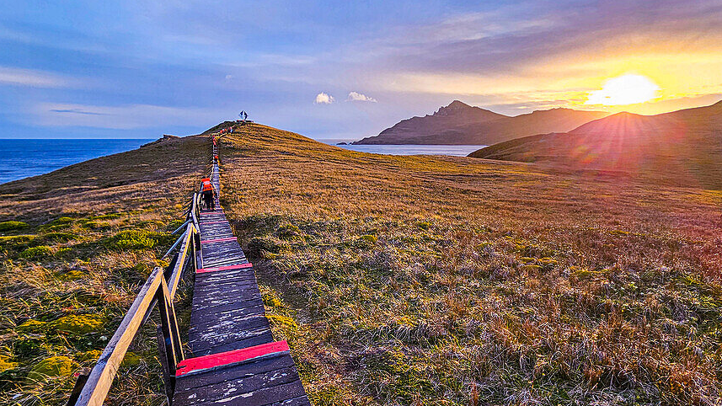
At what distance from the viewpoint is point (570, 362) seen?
14.7 ft

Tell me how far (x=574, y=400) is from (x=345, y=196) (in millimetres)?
19222

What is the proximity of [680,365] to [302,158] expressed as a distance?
1834 inches

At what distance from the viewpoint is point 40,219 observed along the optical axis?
16.0m

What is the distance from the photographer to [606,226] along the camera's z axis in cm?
1351

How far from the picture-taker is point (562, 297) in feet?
21.3

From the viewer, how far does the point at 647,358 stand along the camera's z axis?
4250 millimetres

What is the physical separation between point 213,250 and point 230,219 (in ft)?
16.6

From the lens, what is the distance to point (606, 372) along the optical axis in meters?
4.24

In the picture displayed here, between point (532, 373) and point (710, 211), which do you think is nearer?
point (532, 373)

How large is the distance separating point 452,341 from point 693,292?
5525mm

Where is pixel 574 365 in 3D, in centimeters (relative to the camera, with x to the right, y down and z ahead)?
(308, 235, 442)

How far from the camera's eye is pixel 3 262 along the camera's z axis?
9.11m

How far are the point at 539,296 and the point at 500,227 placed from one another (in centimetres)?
723

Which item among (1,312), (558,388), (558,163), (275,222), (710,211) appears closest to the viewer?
(558,388)

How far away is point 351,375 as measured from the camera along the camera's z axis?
188 inches

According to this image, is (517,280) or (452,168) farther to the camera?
(452,168)

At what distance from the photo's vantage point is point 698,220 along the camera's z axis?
50.0ft

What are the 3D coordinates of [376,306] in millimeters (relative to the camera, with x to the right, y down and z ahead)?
(347, 2139, 6793)

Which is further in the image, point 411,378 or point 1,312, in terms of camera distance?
point 1,312

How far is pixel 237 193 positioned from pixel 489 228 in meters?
16.0

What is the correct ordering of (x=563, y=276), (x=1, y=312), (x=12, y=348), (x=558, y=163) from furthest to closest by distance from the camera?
(x=558, y=163)
(x=563, y=276)
(x=1, y=312)
(x=12, y=348)

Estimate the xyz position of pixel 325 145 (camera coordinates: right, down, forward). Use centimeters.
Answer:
(-752, -1283, 7899)
